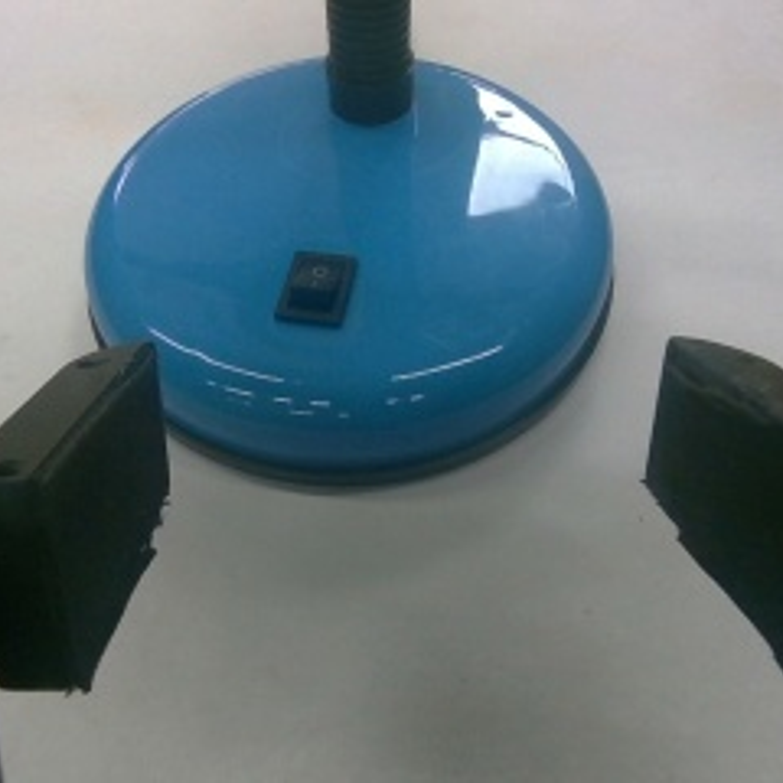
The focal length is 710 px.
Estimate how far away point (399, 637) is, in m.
0.145
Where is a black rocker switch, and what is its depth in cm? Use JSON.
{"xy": [314, 291], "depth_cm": 16.4}
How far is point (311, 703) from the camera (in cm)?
13.8
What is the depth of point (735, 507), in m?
0.085
